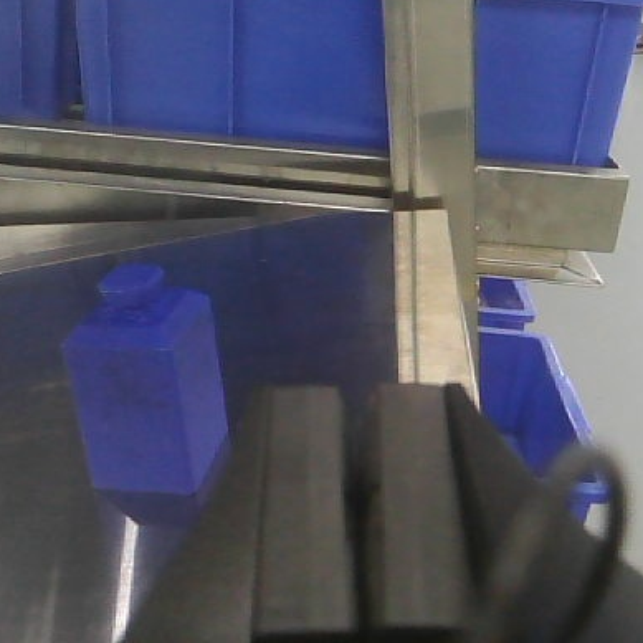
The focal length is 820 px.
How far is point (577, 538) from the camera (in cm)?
8.0
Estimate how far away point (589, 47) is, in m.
0.637
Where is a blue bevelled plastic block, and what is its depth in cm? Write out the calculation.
Location: (144, 357)
Opposite edges: (128, 264), (161, 493)
Span in pixels = √((161 - 128)² + (493 - 264)²) = 231 px
Real span ≈ 9.3 cm
Depth = focal length × real span / span in pixels = 820 × 9.3 / 231 = 33.0 cm
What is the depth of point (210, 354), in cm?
33.4
